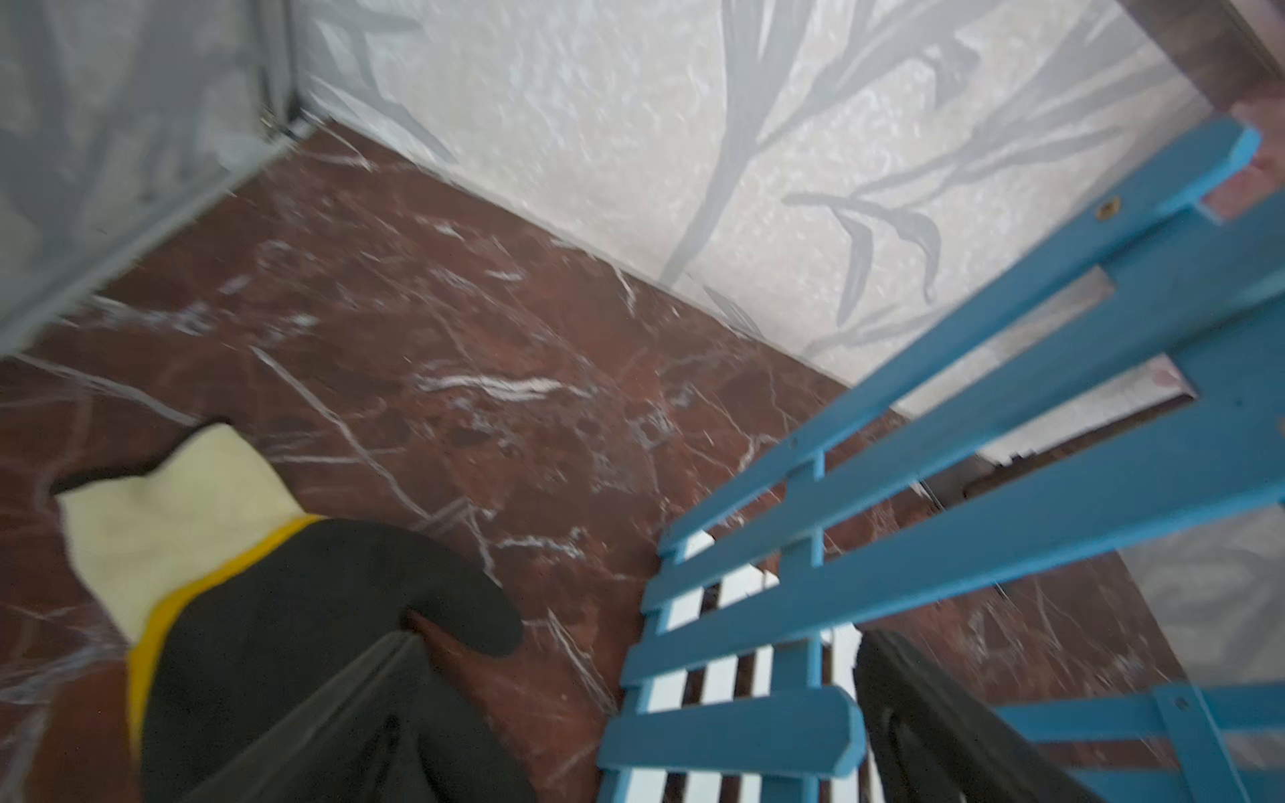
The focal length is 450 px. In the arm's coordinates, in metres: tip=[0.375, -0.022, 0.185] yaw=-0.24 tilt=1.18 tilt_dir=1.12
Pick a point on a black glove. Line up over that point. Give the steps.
Black glove: at (313, 626)
Spot straight below the gripper: (478, 719)
Gap right in the picture ≈ -0.077 m
Gap up in the picture ≈ 0.029 m
Picture right, in the arm's axes = (cos(yaw), sin(yaw)) = (cos(-0.24), sin(-0.24)) = (0.971, -0.238)
Picture up, in the arm's axes = (-sin(yaw), cos(yaw)) = (0.238, 0.971)
Move = gap right × picture right + gap up × picture up = -0.077 × (0.971, -0.238) + 0.029 × (0.238, 0.971) = (-0.068, 0.046) m
Target = tip + move = (0.375, -0.022) + (-0.068, 0.046) = (0.307, 0.024) m
Length of the move = √((-0.068)² + 0.046²) = 0.082 m
Lined up already (within 0.02 m)? 0.082 ≥ 0.02, so no
